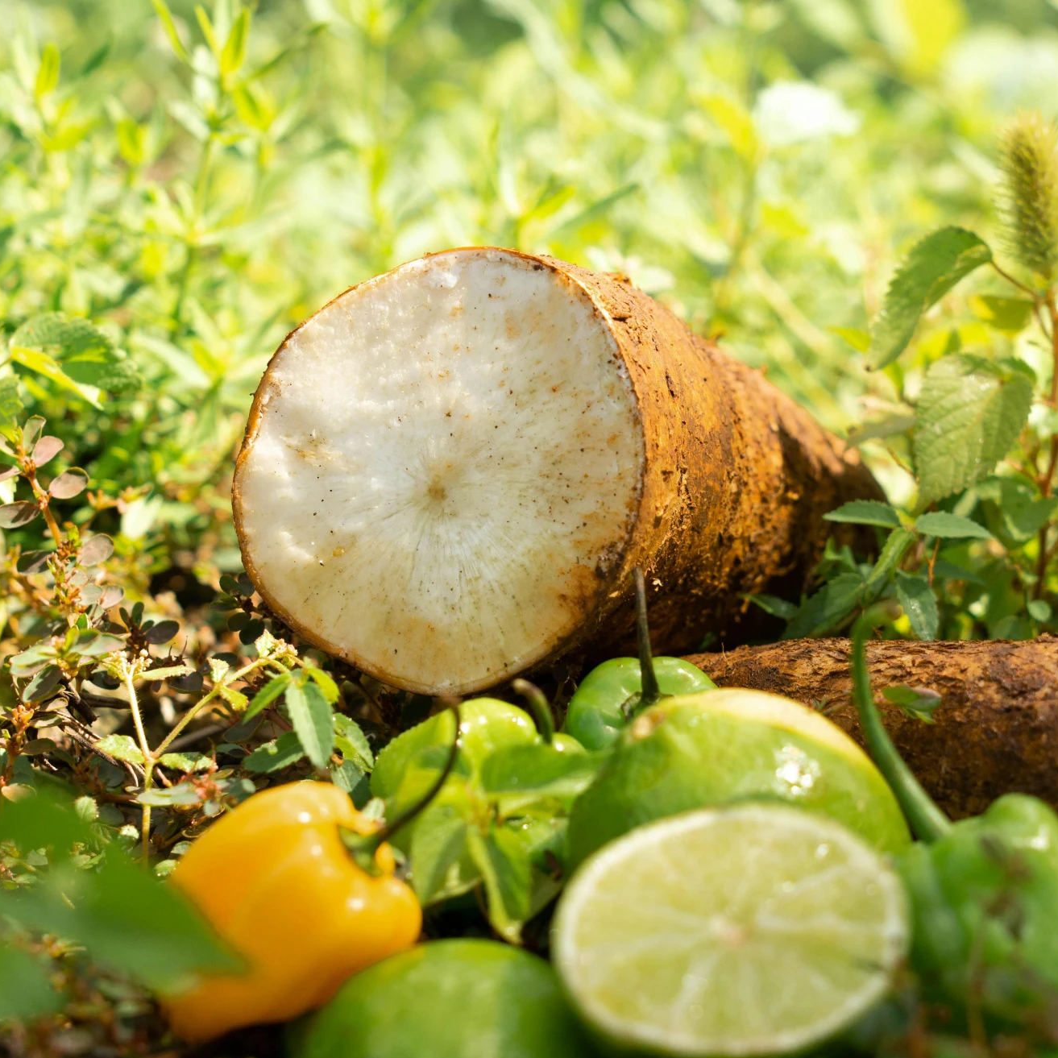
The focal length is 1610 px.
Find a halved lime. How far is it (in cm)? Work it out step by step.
Pixel: (728, 939)
Endpoints: (562, 973), (906, 902)
Size in pixels = √((906 - 562)² + (973 - 902)²) = 351 px
True size ≈ 4.9 cm
Distance from the camera = focal length · true size / size in pixels = 1610 · 4.9 / 351 = 22.5 cm
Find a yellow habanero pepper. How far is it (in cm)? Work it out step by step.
Pixel: (287, 909)
Endpoints: (209, 1038), (347, 795)
Size in pixels = √((347 - 209)² + (1038 - 795)²) = 279 px
True size ≈ 4.2 cm
Distance from the camera = focal length · true size / size in pixels = 1610 · 4.2 / 279 = 24.2 cm
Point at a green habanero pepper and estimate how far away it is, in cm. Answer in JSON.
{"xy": [999, 892], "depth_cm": 22.2}
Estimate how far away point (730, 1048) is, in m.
0.213
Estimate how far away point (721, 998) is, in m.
0.218
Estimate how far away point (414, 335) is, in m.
0.307
